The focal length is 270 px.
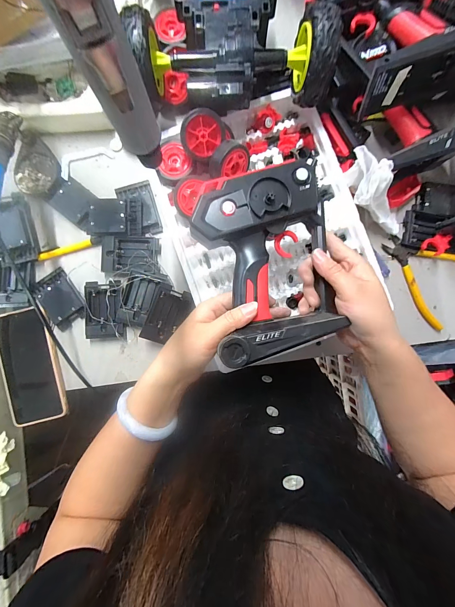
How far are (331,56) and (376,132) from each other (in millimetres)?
170

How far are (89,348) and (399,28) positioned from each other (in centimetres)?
58.2

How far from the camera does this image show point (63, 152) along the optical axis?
16.35 inches

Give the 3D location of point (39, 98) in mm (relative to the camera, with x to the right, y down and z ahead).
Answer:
(-279, -304, 401)

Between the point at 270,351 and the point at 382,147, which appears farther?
the point at 382,147

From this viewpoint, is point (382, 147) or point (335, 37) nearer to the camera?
point (335, 37)

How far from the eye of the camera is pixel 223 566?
15.1 centimetres

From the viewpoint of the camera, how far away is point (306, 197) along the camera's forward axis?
0.908 feet

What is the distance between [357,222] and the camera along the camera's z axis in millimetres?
372

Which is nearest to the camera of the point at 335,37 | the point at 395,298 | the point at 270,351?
the point at 270,351

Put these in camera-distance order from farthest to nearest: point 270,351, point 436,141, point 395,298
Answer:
point 395,298, point 436,141, point 270,351

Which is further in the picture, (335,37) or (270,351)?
(335,37)

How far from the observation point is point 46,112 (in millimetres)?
384

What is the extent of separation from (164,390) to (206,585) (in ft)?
0.514

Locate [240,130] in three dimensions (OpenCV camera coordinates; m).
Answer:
(0.020, -0.259, 0.404)

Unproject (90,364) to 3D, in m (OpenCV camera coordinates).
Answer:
(-0.204, 0.092, 0.402)

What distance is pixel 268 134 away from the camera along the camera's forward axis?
395mm

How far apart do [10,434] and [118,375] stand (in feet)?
0.558

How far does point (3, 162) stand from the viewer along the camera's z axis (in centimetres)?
30.3

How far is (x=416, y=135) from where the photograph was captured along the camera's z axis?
368 mm

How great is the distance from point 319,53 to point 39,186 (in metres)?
0.412

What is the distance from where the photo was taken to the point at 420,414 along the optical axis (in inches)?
11.30

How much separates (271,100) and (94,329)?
1.363ft
